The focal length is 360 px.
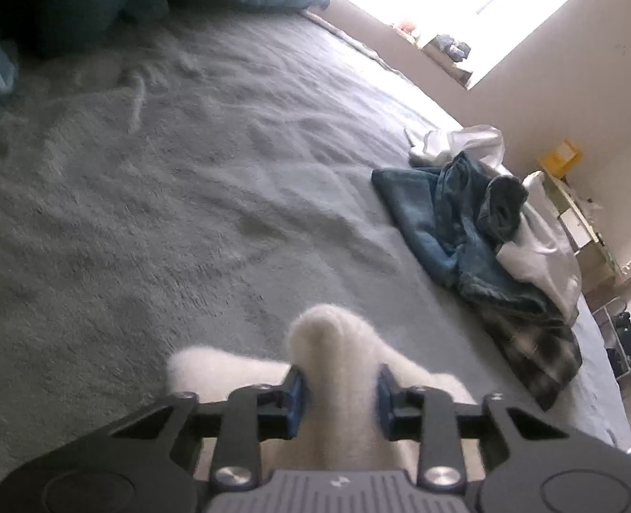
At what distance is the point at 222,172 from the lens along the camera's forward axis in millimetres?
293

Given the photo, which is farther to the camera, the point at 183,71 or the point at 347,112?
the point at 347,112

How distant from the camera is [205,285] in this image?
21.7 cm

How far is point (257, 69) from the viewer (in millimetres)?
461

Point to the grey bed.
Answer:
[169, 192]

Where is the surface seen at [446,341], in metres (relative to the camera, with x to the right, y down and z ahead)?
(0.131, 0.085, 0.333)

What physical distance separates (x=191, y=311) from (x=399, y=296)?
20.7 centimetres

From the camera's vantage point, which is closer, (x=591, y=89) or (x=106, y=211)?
(x=106, y=211)

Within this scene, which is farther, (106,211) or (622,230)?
(622,230)

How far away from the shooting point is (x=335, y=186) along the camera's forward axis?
38.7cm

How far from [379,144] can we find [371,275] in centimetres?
29.5

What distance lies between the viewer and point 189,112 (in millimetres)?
314

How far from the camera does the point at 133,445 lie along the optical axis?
0.063m

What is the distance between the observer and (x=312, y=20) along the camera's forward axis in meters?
0.999

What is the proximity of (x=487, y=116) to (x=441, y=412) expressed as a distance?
2.286 meters

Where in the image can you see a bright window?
[501,6]

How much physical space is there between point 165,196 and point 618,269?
2.320 metres

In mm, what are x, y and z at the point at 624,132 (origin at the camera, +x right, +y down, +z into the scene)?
(2160, -971, 1699)

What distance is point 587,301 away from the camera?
1.678m
